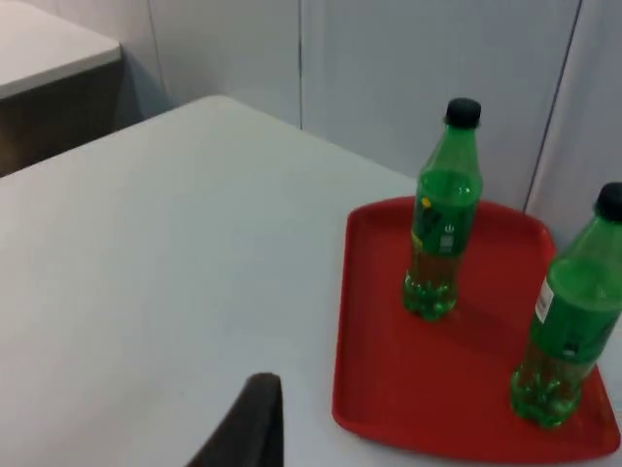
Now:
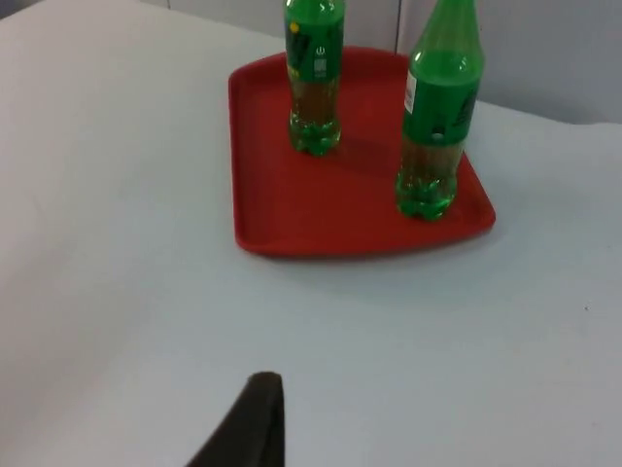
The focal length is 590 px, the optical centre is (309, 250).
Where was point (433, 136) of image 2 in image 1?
[565, 352]
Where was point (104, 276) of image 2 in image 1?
[194, 423]
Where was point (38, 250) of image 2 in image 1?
[138, 379]
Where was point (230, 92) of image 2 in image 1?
[348, 231]
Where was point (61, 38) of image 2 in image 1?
[200, 146]
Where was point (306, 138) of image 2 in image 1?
[419, 300]
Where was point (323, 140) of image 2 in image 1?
[436, 306]
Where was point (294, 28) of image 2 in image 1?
[426, 203]
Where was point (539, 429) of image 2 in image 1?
out of view
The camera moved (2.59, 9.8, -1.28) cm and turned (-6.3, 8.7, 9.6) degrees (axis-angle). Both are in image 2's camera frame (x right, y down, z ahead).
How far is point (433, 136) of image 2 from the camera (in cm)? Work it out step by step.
In image 1: (565, 352)
Lens distortion: small
Corrected for the turn = (565, 352) rotated by (6.3, -8.7, -9.6) degrees = (470, 249)
Disparity in y = 249 - 136 = 113 px
Pixels from centre = 249 - 250 = -1 px
Depth = (focal length × move down - pixels from centre × move ahead) / disparity = (590 × 9.8 - (-1) × (-1.28)) / 113 = (5782 - 1.28) / 113 = 5780.72 / 113 = 51.2 cm
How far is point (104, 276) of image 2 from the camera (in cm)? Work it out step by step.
In image 1: (194, 423)
Lens distortion: small
Corrected for the turn = (194, 423) rotated by (6.3, -8.7, -9.6) degrees = (128, 384)
Disparity in y = 384 - 276 = 108 px
Pixels from centre = 384 - 250 = 134 px
Depth = (focal length × move down - pixels from centre × move ahead) / disparity = (590 × 9.8 - 134 × (-1.28)) / 108 = (5782 - (-171.52)) / 108 = 5953.52 / 108 = 55.1 cm
